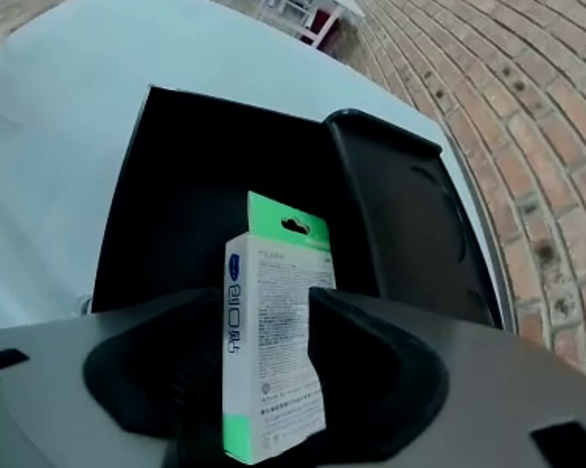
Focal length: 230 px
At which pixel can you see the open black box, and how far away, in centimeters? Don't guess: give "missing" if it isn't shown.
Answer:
column 226, row 182, 16.9 centimeters
